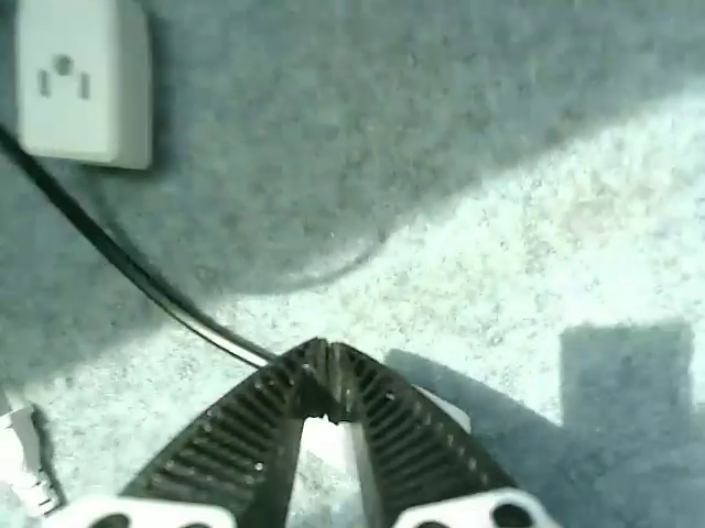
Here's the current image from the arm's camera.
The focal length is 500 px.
What distance is the spot at pixel <617, 309> from the camera at? Use a full sentence.
The spot at pixel <617, 309> is at a depth of 14.7 centimeters.
What distance is the spot at pixel <10, 421> from the camera at? Use a full sentence.
The spot at pixel <10, 421> is at a depth of 16.6 centimeters.
What distance is the spot at pixel <665, 117> from the camera at? Use a full sentence.
The spot at pixel <665, 117> is at a depth of 13.7 centimeters.
What distance is the spot at pixel <540, 354> from the camera at? Use a full sentence.
The spot at pixel <540, 354> is at a depth of 15.1 centimeters.
What distance is the spot at pixel <652, 171> from the camera at? Use a full sentence.
The spot at pixel <652, 171> is at a depth of 13.9 centimeters.
What distance is the spot at pixel <270, 430> from the camera at? Use a full sentence.
The spot at pixel <270, 430> is at a depth of 9.5 centimeters.
Give me the range from the camera to the spot at pixel <182, 109>. Tell me briefly.
The spot at pixel <182, 109> sits 15.2 centimeters from the camera.
I want to know how far the spot at pixel <270, 430> is from the spot at pixel <652, 171>. Use a full sentence.
In the real scene, the spot at pixel <270, 430> and the spot at pixel <652, 171> are separated by 12.2 centimeters, point to point.
